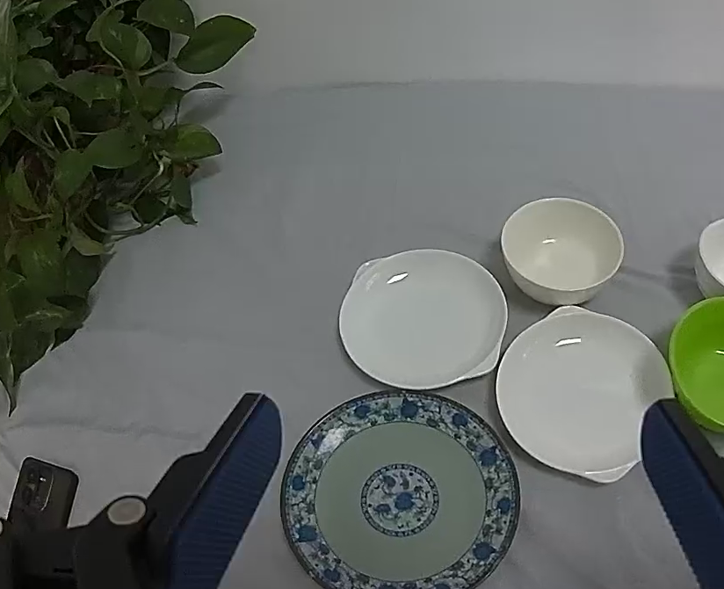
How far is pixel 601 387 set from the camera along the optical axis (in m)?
0.412

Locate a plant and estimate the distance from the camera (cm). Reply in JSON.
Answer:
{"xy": [16, 138], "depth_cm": 49.8}

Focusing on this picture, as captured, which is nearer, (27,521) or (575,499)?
(575,499)

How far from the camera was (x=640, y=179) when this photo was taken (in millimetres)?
548

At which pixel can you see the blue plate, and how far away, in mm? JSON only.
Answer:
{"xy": [402, 500], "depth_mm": 394}

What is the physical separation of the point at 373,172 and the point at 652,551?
0.487 metres

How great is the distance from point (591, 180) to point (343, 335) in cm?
32.5

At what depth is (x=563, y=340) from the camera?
44.4cm

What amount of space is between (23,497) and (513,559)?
1.469 feet

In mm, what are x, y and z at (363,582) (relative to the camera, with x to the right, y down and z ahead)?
(-6, 208, 356)

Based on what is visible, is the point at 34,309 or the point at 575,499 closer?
the point at 575,499

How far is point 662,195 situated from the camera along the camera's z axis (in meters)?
0.528

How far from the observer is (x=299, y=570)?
1.216ft

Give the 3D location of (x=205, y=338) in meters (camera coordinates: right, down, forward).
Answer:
(-0.154, 0.044, 0.516)

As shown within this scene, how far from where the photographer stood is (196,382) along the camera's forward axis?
486mm

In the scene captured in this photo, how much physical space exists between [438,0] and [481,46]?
91 mm

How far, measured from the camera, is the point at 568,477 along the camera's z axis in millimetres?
377

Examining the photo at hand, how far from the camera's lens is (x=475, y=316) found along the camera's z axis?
478 millimetres

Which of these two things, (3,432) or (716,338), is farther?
(3,432)
